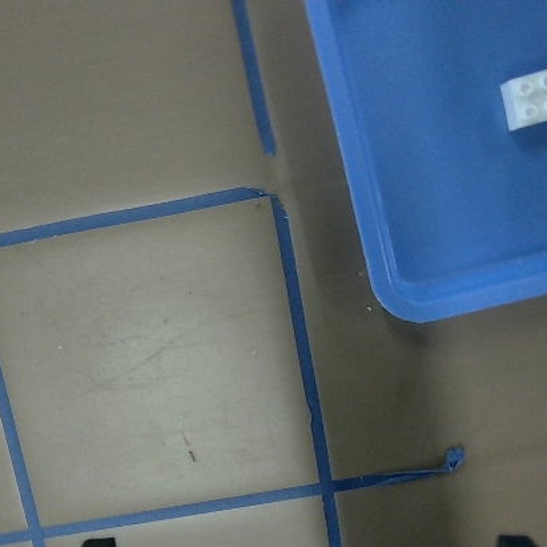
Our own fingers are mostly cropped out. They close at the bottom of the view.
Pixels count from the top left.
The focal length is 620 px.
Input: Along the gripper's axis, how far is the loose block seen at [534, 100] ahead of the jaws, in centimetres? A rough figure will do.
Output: 29
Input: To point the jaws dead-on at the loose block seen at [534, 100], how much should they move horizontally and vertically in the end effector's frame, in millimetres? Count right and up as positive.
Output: [+180, +184]
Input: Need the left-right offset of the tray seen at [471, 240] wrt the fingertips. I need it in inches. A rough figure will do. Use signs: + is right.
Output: +6
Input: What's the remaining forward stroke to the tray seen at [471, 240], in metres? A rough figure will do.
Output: 0.31
